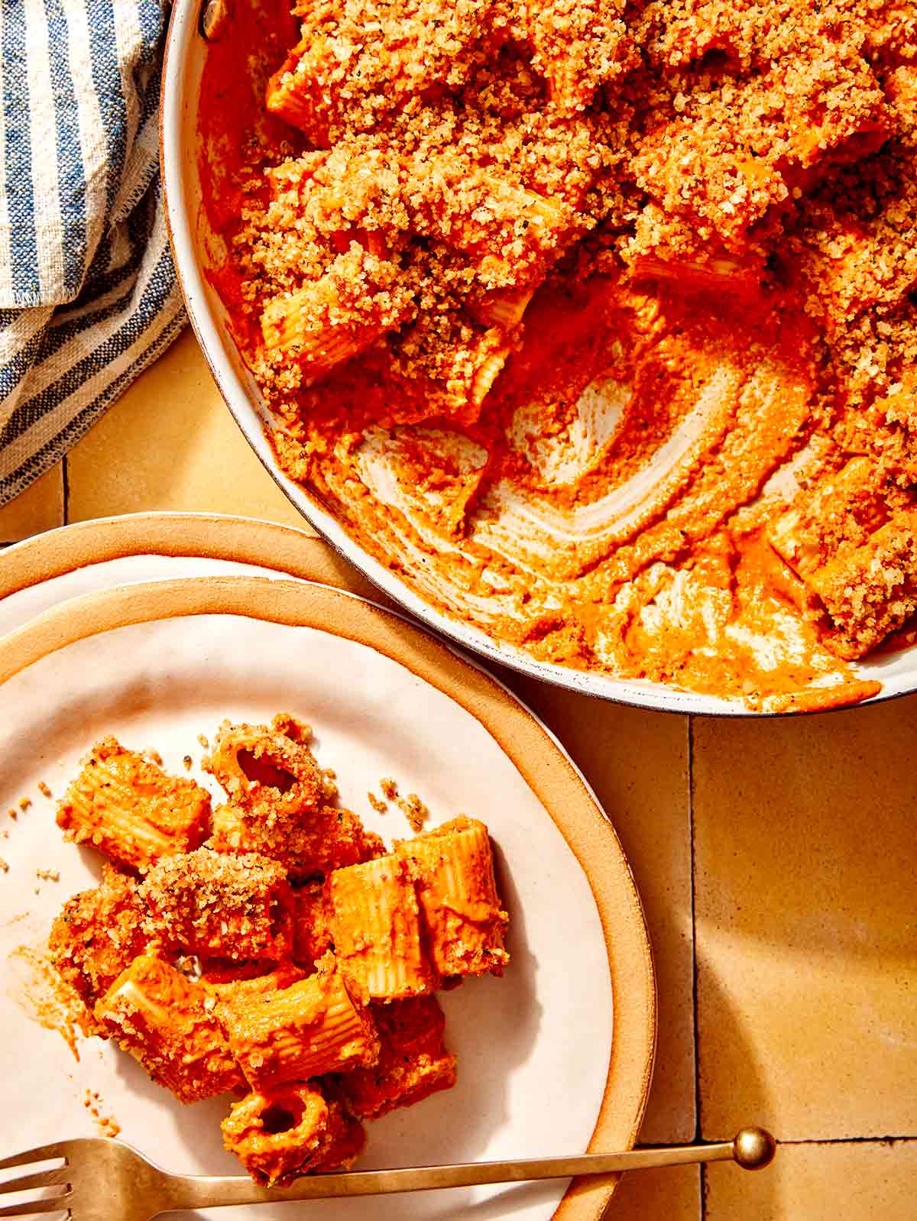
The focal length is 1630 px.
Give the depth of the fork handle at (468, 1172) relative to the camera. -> 17.2 inches
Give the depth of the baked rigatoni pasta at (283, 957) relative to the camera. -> 17.0 inches
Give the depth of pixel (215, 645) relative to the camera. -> 17.4 inches
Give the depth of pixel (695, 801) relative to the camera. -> 19.1 inches
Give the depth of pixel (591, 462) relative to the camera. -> 18.4 inches
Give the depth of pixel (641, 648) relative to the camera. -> 18.1 inches
